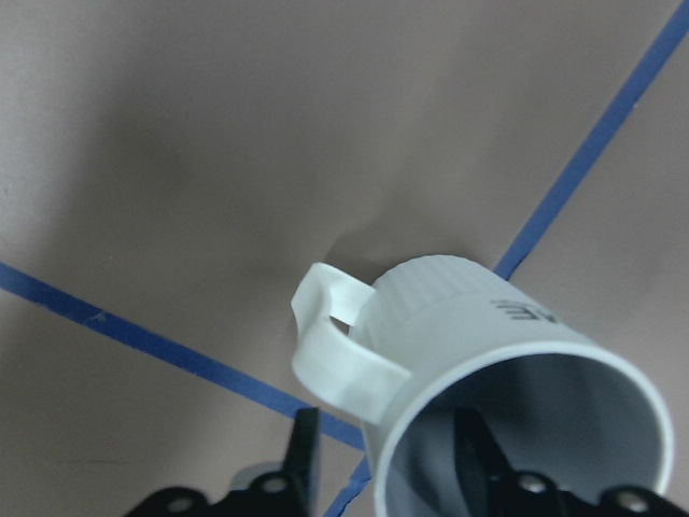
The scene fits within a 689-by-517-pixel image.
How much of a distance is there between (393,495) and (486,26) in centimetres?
16.8

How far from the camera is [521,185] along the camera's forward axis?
0.209 m

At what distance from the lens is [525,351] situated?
0.121 m

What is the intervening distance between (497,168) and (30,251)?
18.8cm

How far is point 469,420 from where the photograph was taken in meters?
0.148

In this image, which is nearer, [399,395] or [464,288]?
[399,395]

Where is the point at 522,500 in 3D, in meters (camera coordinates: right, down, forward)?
(0.037, 0.051, 0.106)

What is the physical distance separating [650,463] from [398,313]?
0.085 m

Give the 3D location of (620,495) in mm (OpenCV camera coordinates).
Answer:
(58, 50, 105)

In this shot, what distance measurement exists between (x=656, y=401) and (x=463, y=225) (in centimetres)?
9.7

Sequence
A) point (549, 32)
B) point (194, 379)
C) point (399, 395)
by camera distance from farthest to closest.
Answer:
1. point (194, 379)
2. point (549, 32)
3. point (399, 395)

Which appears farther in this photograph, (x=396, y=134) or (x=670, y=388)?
(x=670, y=388)

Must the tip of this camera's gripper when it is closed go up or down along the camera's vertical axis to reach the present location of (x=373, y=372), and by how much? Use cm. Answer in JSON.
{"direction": "up", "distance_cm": 2.8}

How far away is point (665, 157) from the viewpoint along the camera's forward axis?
0.702 feet

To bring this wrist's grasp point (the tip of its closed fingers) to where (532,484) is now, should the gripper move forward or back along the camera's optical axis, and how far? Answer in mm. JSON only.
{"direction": "back", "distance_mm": 50}

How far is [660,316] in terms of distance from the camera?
0.775 feet

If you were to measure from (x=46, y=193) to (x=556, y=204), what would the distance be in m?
0.204

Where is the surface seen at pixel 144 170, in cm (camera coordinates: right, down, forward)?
(-7.7, -3.4, 18.9)

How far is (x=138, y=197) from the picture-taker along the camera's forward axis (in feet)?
0.627

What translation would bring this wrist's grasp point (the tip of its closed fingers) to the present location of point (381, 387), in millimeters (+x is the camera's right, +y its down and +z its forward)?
(-4, -24, -30)

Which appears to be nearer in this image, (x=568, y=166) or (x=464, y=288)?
(x=464, y=288)

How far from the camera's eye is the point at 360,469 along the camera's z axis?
23.9 centimetres

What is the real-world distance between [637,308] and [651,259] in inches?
0.95

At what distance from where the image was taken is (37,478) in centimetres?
21.9

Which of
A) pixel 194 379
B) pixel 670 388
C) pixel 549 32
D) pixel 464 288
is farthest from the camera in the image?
pixel 670 388

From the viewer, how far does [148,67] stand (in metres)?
0.179

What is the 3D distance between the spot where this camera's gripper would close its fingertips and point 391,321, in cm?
3.8
